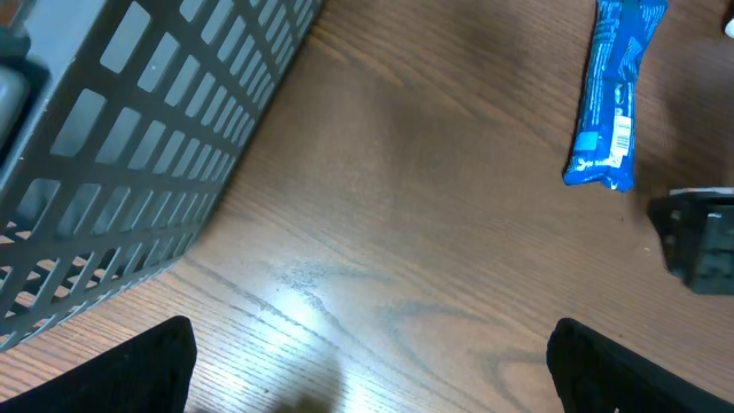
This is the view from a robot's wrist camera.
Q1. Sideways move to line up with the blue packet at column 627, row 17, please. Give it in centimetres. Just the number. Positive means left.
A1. -24.9

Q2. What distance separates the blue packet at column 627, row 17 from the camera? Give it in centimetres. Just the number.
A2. 35.5

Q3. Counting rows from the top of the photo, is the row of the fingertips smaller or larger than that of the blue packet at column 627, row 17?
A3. larger

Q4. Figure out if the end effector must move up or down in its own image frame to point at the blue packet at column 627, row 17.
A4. up

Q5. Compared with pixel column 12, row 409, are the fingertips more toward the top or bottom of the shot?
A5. top

